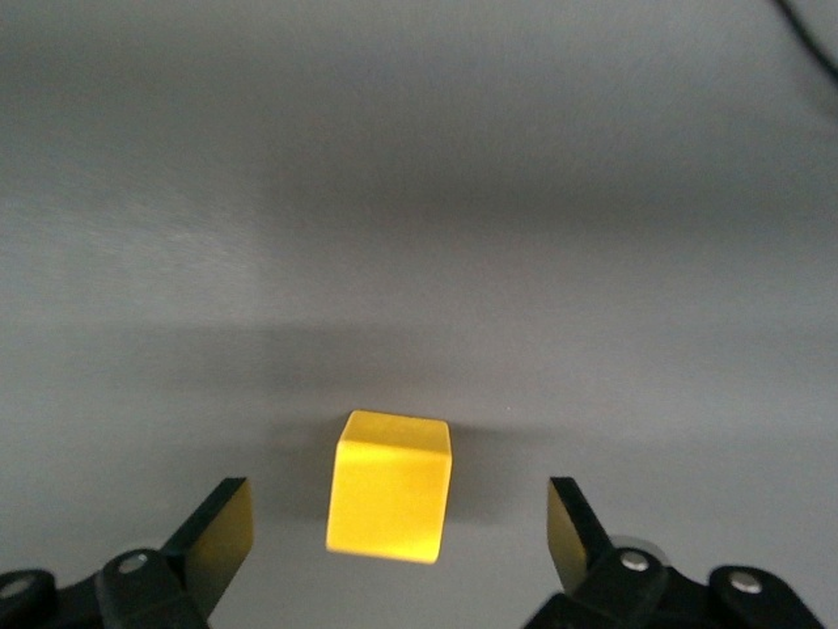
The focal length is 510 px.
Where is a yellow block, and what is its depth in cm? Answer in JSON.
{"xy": [390, 478], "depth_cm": 21.3}
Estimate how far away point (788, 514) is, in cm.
27.1
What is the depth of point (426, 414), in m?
0.262
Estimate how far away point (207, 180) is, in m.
0.250
